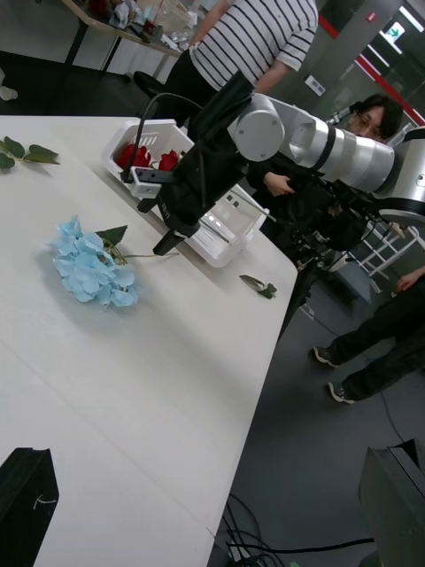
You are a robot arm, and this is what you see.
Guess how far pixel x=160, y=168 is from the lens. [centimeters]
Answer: 87.2 cm
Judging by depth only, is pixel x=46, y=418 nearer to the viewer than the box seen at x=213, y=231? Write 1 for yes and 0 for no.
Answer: 1
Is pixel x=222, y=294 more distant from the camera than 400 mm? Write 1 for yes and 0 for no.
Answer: 1
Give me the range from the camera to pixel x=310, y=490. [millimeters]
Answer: 1633 mm
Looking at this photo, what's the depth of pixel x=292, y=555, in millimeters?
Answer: 1368 mm
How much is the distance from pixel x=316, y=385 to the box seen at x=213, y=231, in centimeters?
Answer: 167.2 cm
